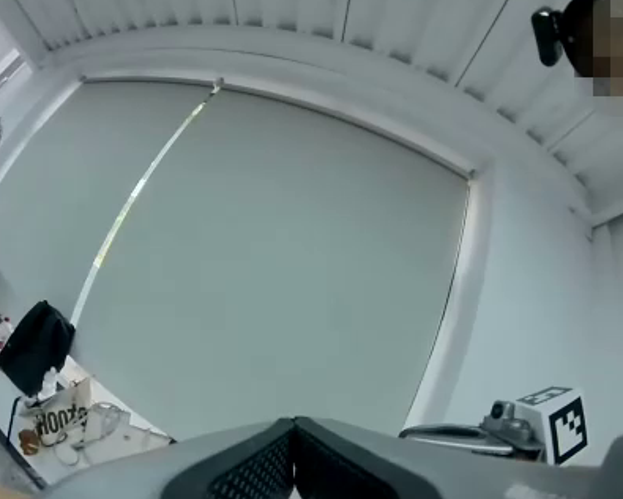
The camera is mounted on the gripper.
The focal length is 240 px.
1. I'm wondering how far pixel (x=456, y=326) is from pixel (x=226, y=371). I need it in m.
1.07 meters
2. Pixel (x=368, y=166) vs pixel (x=464, y=373), which is nearer the lens?
Pixel (x=464, y=373)
3. How far from the camera would you say pixel (x=456, y=326) is (m)?
0.96 meters
4. I'd like the distance from the camera to pixel (x=442, y=213). I need it in m.
1.33 meters
5. For this image, determine the depth of pixel (x=226, y=371). I need it in m.
0.91 meters
6. Give me the range from the camera to pixel (x=417, y=182). I need it in m.
1.40 meters
7. Along the viewing direction, how far away is pixel (x=276, y=136) (m)?
1.44 meters
